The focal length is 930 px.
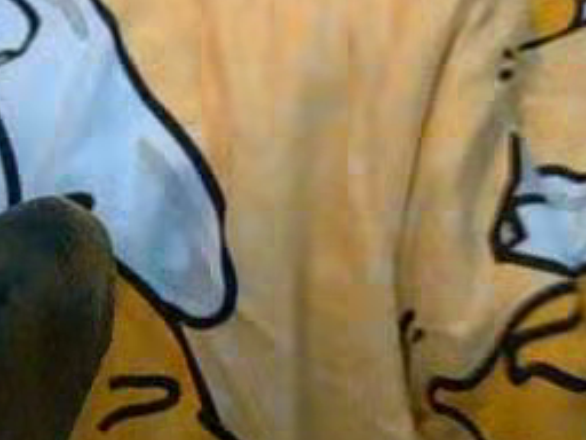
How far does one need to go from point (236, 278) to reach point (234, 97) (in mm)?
82

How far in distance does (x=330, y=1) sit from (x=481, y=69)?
8.5 cm

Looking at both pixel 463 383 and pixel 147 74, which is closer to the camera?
pixel 463 383

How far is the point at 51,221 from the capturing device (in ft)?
0.31

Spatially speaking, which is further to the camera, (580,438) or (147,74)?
(147,74)

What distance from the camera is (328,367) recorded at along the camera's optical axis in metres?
0.39

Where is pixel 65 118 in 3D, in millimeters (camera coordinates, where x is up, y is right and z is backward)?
(46, -102, -426)

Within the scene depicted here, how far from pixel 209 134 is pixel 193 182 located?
24 mm

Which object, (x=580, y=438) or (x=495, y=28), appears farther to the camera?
(x=495, y=28)

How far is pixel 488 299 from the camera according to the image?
1.198 feet

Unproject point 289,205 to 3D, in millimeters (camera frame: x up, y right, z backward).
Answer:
(6, -1, -394)

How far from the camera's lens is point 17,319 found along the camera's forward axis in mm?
76

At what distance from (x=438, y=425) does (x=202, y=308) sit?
0.11 metres

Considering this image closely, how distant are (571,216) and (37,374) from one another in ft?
1.09

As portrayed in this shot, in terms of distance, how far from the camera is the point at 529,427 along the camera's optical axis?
35.9 cm

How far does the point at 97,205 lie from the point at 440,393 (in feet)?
0.54

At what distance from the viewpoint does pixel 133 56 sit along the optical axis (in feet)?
1.48

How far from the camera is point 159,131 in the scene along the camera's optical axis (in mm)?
421

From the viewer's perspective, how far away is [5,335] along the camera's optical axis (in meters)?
0.07

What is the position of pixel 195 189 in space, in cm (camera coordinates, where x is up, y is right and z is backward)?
(1.4, -4.2, -40.9)

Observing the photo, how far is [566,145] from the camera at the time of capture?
408 millimetres
